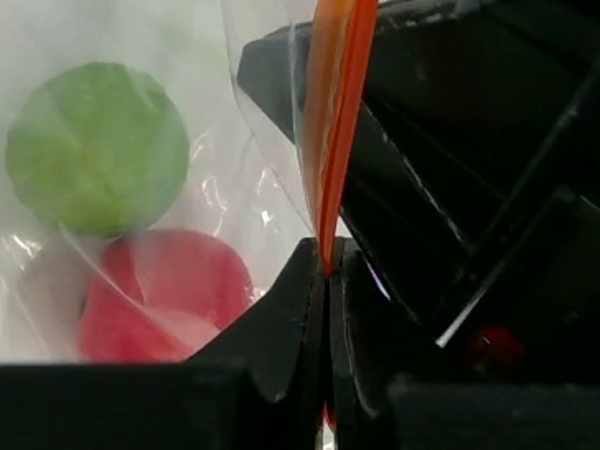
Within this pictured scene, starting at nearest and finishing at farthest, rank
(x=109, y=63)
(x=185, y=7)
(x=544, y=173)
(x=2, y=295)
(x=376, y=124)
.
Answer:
(x=544, y=173) < (x=376, y=124) < (x=2, y=295) < (x=109, y=63) < (x=185, y=7)

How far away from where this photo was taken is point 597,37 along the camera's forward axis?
8.1 cm

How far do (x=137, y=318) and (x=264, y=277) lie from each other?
0.344ft

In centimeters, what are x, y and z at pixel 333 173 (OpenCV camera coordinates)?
(0.7, -1.0, 12.7)

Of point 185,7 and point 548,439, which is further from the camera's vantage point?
point 185,7

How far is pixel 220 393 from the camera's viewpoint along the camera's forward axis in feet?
0.115

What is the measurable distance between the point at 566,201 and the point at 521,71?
0.90 inches

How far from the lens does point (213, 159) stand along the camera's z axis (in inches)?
14.77

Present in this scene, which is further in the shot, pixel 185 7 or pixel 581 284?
pixel 185 7

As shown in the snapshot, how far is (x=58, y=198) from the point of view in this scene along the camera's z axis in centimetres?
30.4

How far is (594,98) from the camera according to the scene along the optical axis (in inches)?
3.03

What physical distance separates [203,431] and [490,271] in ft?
0.247

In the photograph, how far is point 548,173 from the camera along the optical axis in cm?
8.6

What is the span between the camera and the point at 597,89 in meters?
0.076

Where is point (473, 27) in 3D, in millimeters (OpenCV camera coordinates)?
(27, -30, 96)

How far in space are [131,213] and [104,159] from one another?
3.0 centimetres

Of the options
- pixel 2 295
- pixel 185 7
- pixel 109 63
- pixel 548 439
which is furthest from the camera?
pixel 185 7

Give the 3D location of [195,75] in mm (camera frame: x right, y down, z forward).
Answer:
(-59, -85, 360)

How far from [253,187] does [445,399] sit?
36.0 centimetres

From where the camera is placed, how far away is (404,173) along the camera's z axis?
0.122m

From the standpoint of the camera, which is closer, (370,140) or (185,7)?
(370,140)

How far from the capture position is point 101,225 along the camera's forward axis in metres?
0.315

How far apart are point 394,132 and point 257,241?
279mm
